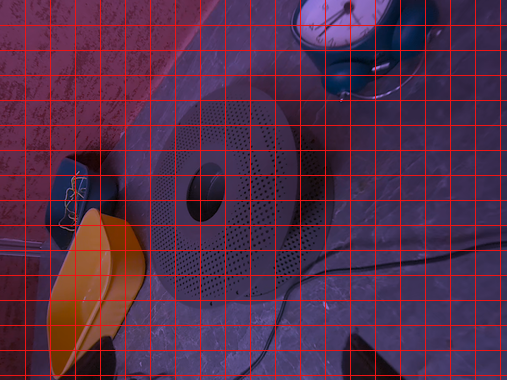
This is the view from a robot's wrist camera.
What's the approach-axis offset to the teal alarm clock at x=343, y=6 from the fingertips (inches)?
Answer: 7.3in.
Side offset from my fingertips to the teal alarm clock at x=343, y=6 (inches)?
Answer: My estimate is 3.7in right.
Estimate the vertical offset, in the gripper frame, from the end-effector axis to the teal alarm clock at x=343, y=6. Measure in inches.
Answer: It's 4.7in up.
